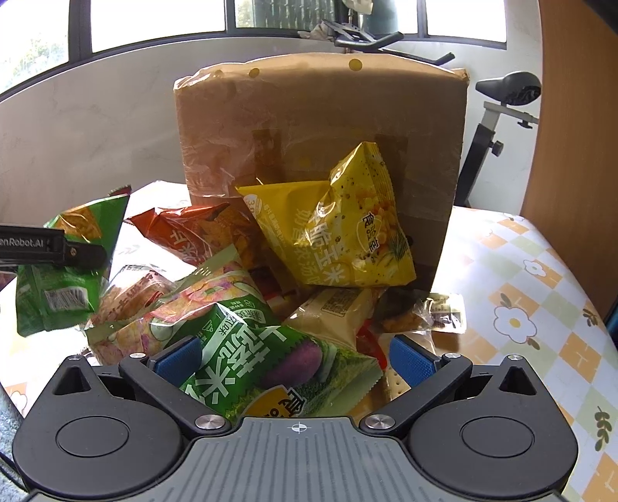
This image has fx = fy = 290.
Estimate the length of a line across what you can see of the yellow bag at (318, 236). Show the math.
Actual size ≈ 9.6 cm
Edge pixels: (276, 253), (396, 208)
Apparent size = √((396 − 276)² + (253 − 208)²) = 128 px
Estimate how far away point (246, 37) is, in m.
0.993
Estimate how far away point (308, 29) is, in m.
1.230
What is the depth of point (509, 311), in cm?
24.9
